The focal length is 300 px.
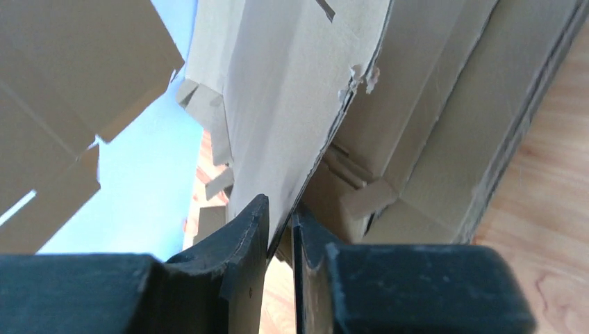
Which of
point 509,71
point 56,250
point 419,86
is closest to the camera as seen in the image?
point 509,71

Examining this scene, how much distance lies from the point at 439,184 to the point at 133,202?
577 millimetres

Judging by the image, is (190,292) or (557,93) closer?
(190,292)

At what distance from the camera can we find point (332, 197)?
0.876ft

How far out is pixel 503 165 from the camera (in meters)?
0.184

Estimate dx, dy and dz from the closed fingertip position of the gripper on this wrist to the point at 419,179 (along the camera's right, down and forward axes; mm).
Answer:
(97, -8, 62)

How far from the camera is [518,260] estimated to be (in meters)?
0.190

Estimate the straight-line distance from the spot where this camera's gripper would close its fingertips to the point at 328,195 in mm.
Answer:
129

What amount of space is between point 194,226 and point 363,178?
0.415 meters

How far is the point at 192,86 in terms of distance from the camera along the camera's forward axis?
54.1cm

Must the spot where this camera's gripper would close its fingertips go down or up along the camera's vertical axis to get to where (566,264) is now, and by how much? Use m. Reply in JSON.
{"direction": "down", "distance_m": 0.040}

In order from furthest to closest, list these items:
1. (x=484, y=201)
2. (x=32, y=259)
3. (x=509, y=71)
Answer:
(x=484, y=201), (x=509, y=71), (x=32, y=259)

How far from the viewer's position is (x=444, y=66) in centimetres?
19.1

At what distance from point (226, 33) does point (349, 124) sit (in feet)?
0.947

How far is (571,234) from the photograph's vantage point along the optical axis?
0.172m

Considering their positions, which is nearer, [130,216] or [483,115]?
[483,115]

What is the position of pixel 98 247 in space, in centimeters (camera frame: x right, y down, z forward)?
(-38.2, 16.2, 58.3)

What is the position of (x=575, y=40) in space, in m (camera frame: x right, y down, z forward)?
(0.166, -0.073, 0.174)

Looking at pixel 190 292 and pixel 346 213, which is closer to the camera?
pixel 190 292

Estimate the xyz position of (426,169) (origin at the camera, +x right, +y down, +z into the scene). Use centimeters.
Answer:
(9.4, 0.3, 20.7)

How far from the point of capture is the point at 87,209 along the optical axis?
1.799 ft

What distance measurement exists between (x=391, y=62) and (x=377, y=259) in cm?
22.8

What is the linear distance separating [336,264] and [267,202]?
0.109m

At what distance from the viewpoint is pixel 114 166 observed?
21.69 inches

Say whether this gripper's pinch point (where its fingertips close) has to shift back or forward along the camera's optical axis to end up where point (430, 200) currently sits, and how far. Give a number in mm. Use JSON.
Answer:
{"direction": "forward", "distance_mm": 55}

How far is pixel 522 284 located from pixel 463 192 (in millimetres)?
71

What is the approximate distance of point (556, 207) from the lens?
17.7cm
